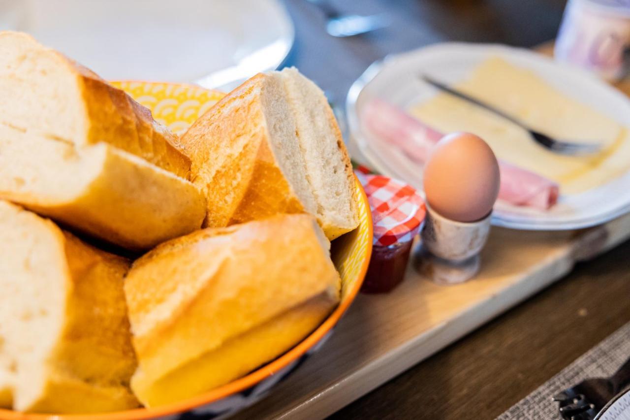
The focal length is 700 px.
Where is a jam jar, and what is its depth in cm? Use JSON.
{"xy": [391, 229], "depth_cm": 34.7}
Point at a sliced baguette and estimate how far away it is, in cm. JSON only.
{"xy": [225, 303], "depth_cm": 27.0}
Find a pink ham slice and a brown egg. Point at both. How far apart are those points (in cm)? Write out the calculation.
Pink ham slice: pixel (428, 137), depth ≈ 45.9 cm
Brown egg: pixel (461, 177), depth ≈ 34.6 cm
Difference in the image plane ≈ 3.2 cm
Depth difference = 45.9 - 34.6 = 11.3 cm
Distance = √(difference in the image plane² + depth difference²) = √(3.2² + 11.3²) = 11.7 cm
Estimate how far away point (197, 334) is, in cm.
26.7
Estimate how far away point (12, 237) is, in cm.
27.8
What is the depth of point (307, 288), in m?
0.277
